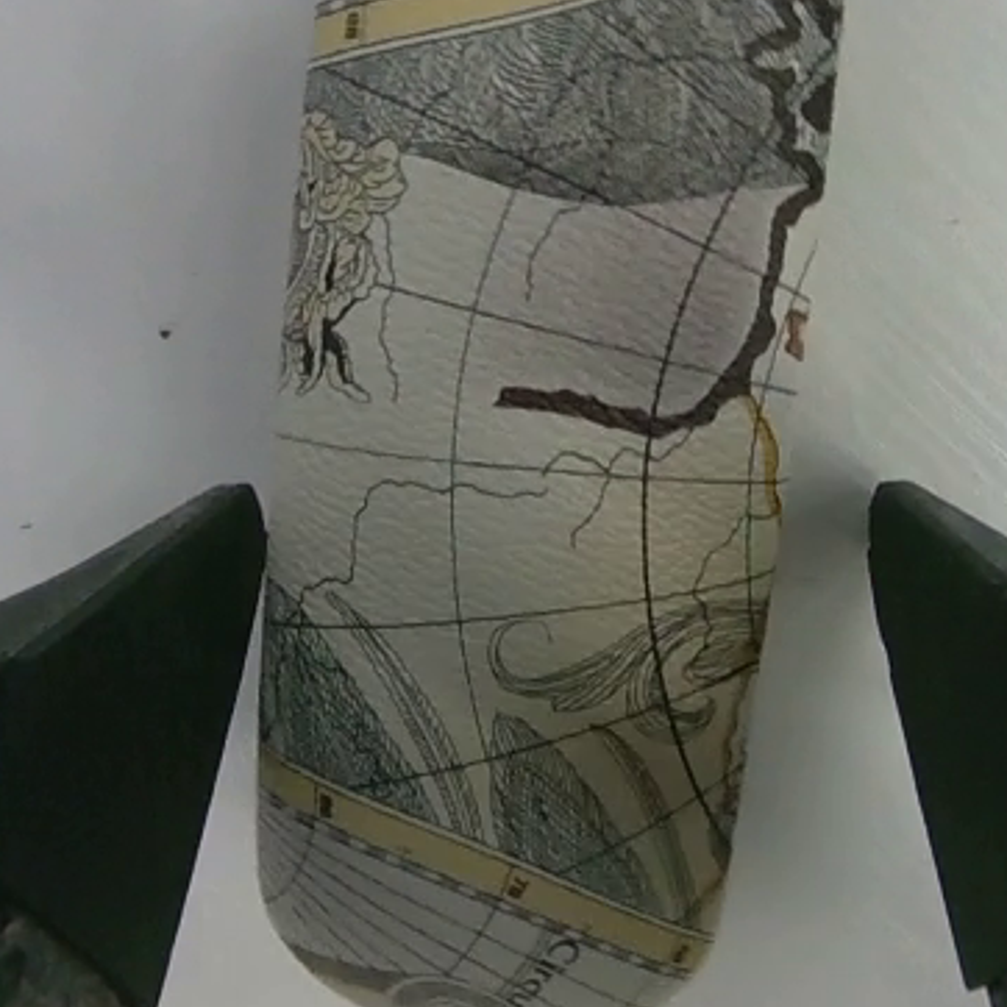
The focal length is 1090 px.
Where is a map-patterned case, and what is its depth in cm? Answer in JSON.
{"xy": [574, 82], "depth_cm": 10.8}
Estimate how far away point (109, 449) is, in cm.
16.0
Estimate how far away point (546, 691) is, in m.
0.114
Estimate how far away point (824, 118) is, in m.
0.111
